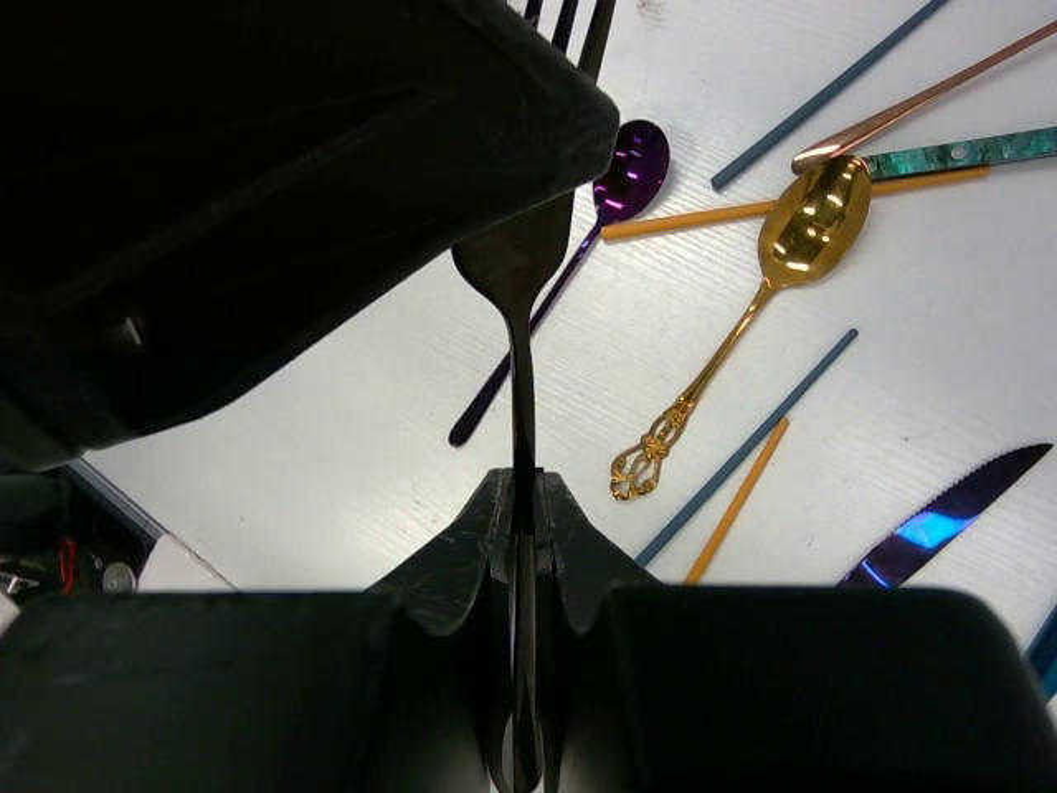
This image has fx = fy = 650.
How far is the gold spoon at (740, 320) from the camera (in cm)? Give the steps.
True size ≈ 20.2 cm
Edges: (611, 493), (861, 160)
Size in pixels = √((861 − 611)² + (493 − 160)²) = 416 px
Distance = focal length × true size ÷ size in pixels = 650 × 20.2 ÷ 416 = 31.6 cm
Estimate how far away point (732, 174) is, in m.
0.340
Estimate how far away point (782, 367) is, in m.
0.331
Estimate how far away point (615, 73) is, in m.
0.367
